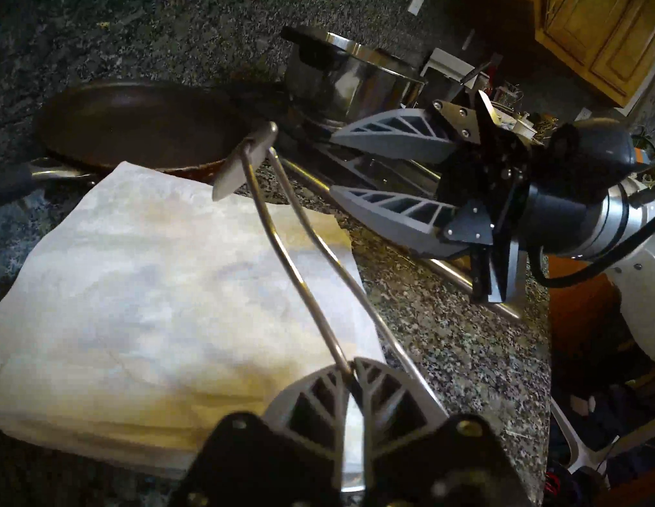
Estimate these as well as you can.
the spot at x=422, y=218 camera distance	16.9 centimetres
depth to the spot at x=547, y=161	15.8 centimetres
the spot at x=626, y=199 observed depth	18.1 centimetres
